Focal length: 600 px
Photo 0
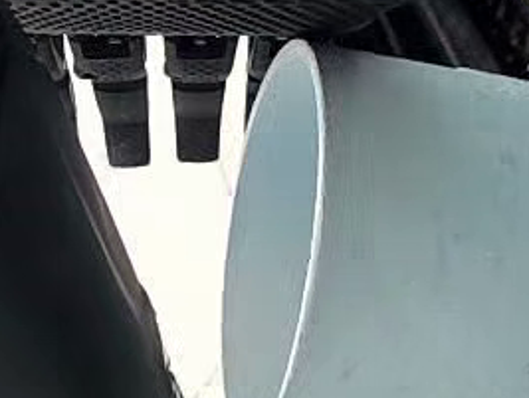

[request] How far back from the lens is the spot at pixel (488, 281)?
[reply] Looks like 95 millimeters.
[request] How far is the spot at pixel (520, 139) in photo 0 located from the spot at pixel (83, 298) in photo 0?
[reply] They're about 73 millimeters apart.
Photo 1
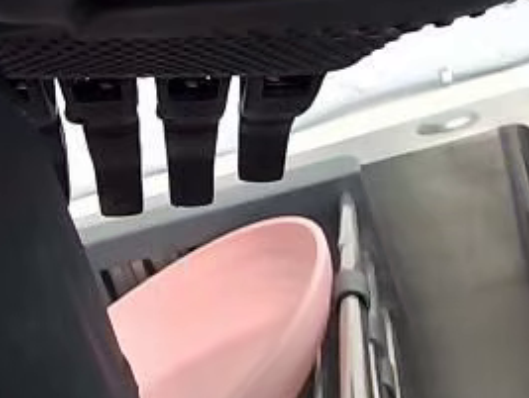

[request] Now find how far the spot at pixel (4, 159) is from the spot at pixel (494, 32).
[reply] That's roughly 465 millimeters.
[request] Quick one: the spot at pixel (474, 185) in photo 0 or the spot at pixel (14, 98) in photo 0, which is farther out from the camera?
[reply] Probably the spot at pixel (474, 185) in photo 0.
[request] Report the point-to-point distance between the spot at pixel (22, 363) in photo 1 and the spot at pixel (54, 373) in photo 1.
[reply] The distance is about 5 millimeters.
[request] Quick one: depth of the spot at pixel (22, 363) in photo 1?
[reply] Close to 58 millimeters.
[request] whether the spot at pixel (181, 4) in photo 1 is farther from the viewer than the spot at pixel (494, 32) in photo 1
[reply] No
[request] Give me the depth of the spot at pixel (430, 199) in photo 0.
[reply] Its depth is about 93 millimeters.
